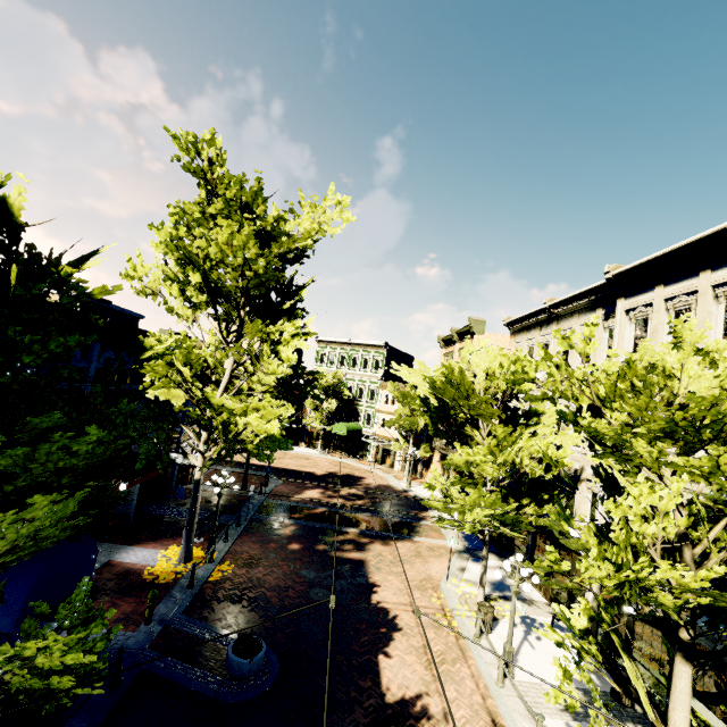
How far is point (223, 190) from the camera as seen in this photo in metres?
12.7

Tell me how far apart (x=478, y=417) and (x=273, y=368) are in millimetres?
8143

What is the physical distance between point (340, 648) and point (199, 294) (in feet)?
44.5

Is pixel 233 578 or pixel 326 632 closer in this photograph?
pixel 326 632

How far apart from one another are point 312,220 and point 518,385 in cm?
1194

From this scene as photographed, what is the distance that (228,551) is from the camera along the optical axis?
16.8 meters

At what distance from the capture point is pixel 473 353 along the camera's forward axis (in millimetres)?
17562

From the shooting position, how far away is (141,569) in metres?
14.1

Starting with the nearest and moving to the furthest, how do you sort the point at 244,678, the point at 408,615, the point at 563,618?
the point at 563,618
the point at 244,678
the point at 408,615

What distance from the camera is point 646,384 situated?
7.43 m

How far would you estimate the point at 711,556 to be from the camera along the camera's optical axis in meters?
6.71

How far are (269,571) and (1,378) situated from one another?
13737 millimetres

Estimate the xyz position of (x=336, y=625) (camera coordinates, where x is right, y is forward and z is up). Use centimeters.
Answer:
(-94, 1280, -922)

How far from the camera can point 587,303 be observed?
16.6m

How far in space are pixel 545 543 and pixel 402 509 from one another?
11.6m

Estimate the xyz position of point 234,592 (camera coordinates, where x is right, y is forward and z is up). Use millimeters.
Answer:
(-4891, 13789, -8683)

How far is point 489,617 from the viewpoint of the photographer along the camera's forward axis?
13328 mm

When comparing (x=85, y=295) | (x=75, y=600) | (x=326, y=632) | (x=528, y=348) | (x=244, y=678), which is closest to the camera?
(x=85, y=295)

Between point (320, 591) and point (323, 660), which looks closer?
point (323, 660)

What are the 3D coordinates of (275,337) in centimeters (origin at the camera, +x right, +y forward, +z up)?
(-337, 1392, 98)

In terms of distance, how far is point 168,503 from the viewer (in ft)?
69.2

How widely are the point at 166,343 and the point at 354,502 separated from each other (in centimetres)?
2320
